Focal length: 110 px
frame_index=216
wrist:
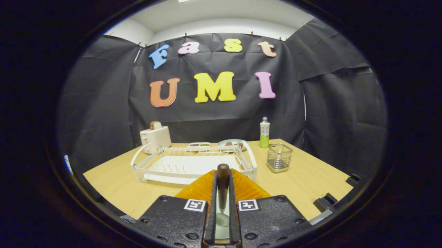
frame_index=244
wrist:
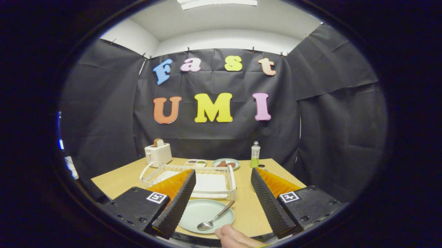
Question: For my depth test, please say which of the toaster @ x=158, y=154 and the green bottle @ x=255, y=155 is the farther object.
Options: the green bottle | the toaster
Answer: the green bottle

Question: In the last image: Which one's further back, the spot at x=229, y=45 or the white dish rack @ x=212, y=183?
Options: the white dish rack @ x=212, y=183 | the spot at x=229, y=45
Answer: the spot at x=229, y=45

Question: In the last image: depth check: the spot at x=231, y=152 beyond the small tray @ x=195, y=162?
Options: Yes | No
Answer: Yes

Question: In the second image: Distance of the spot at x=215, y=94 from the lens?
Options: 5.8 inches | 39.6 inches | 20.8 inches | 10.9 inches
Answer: 39.6 inches

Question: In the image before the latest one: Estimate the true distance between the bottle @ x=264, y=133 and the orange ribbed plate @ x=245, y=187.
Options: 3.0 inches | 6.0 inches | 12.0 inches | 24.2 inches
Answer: 24.2 inches

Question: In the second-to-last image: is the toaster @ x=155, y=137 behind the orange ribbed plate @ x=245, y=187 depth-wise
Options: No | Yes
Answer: Yes

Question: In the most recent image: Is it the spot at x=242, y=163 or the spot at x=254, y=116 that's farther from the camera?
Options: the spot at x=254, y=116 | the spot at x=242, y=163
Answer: the spot at x=254, y=116

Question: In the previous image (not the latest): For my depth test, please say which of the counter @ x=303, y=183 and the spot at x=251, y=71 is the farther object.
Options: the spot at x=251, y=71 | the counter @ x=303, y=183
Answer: the spot at x=251, y=71

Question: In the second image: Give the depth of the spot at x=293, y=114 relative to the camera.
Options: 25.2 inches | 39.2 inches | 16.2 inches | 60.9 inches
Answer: 39.2 inches

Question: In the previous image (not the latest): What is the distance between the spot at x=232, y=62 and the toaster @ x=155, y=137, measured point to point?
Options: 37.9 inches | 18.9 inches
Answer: 37.9 inches

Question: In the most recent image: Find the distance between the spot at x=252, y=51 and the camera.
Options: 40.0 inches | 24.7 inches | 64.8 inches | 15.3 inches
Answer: 40.0 inches

